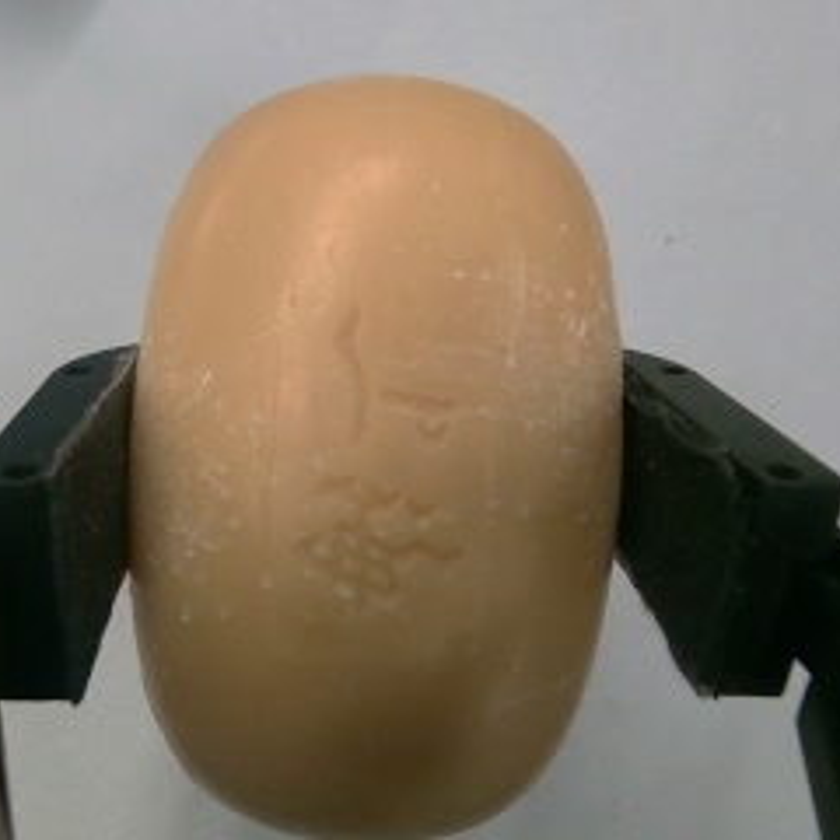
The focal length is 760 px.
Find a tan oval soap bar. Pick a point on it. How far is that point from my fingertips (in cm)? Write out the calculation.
Where the fingertips would meet: at (352, 387), depth ≈ 10.8 cm
Tan oval soap bar: at (376, 404), depth ≈ 7.9 cm
Ahead = object depth − fingertip depth = 7.9 − 10.8 = -2.9 cm
Right of the fingertips ≈ 0.1 cm
Down from the fingertips ≈ 0.3 cm
Distance = √(ahead² + right² + down²) = √((-2.9)² + 0.1² + 0.3²) = 2.9 cm
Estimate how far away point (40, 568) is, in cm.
7.4
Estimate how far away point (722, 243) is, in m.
0.18
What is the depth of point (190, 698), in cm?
8.7
